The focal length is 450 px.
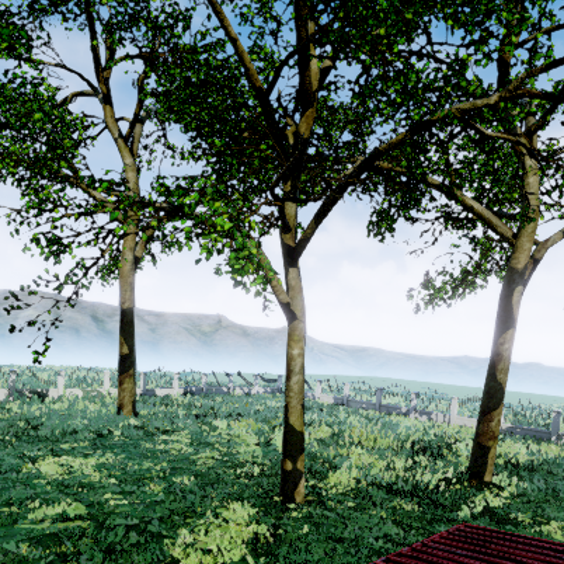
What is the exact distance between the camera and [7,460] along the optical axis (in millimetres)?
15199

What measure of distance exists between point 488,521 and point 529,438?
1818 cm

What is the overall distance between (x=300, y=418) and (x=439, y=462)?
8.61m

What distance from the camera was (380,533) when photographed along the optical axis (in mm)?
11494

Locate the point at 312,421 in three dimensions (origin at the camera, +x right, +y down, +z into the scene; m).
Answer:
(1.82, 8.74, 26.85)

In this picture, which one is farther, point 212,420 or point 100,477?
point 212,420

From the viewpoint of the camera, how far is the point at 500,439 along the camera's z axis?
26.8 meters

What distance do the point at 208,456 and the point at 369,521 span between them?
8403mm

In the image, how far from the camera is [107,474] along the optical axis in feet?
48.2

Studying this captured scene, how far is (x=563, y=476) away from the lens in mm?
19408

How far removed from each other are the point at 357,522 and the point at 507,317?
9.90 meters

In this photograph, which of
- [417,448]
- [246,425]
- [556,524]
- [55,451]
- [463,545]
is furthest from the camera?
[246,425]

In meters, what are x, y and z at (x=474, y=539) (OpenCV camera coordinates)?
(1.78, 2.39, 3.94)

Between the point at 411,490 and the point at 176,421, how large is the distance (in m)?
15.1

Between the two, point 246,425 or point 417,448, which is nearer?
point 417,448

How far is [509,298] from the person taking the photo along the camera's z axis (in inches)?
693

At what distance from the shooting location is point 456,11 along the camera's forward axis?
1456cm

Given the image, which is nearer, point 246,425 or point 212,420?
point 246,425

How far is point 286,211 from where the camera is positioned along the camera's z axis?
15538 millimetres

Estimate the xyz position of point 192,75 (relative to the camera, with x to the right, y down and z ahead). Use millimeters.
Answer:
(-5026, -11121, 26542)

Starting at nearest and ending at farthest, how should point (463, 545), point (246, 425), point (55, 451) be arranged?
point (463, 545)
point (55, 451)
point (246, 425)

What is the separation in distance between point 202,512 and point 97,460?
6701 mm

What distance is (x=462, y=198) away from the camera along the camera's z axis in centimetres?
1957
